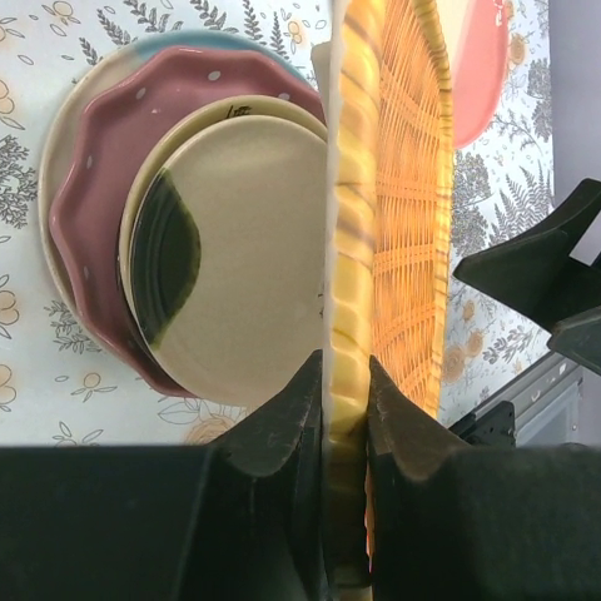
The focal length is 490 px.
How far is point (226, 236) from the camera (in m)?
0.252
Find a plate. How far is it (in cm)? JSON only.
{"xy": [229, 243], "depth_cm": 25.4}
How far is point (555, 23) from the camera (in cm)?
57.6
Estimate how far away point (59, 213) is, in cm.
21.5
